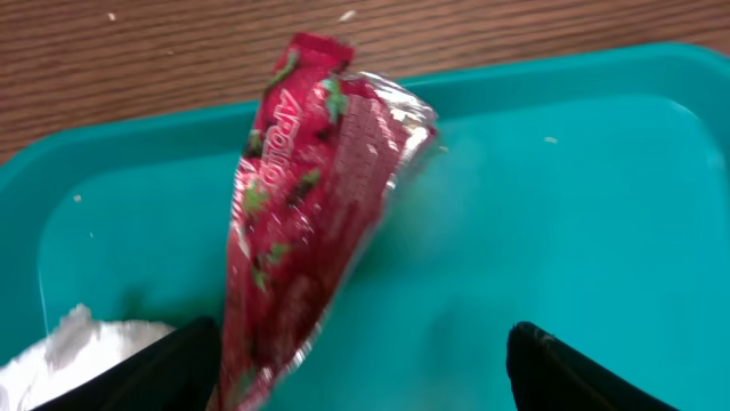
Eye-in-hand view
Only counting the approach direction, the wrapper at (343, 131) is forward of the fingertip plane by 0.05 m.
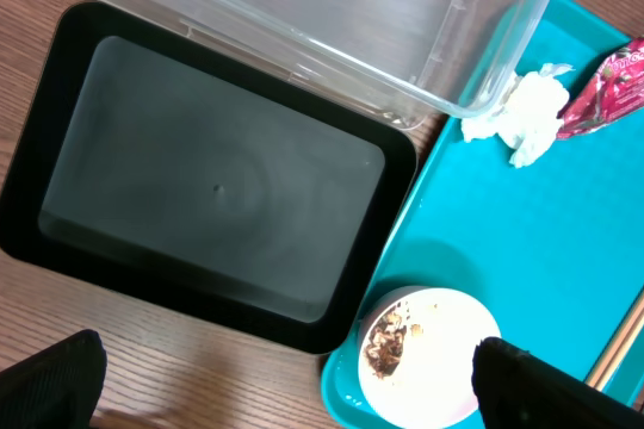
Only counting the approach direction, the tissue at (521, 118) is forward of the fingertip plane by 0.25 m.
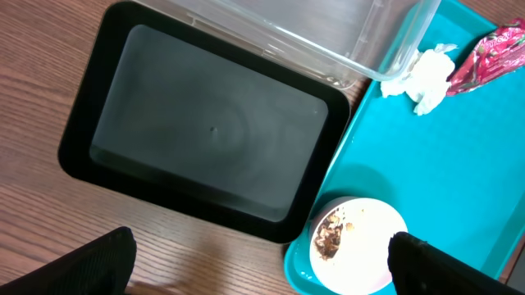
Only counting the approach direction, the tissue at (422, 81) is forward of the fingertip plane by 0.25 m.
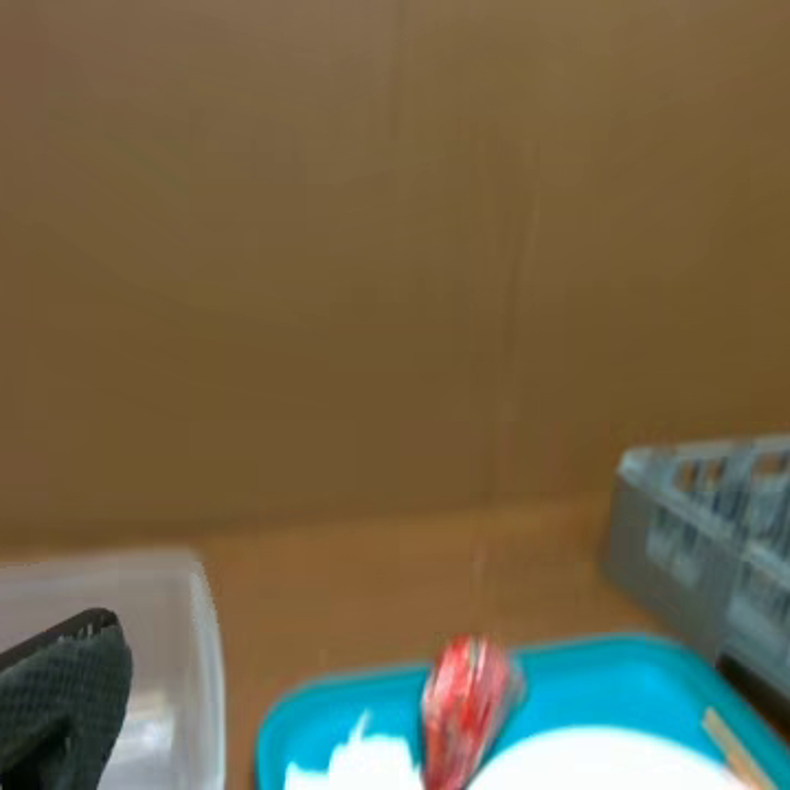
Only counting the approach direction, the round white plate at (584, 758) is forward of the fingertip plane by 0.21 m.
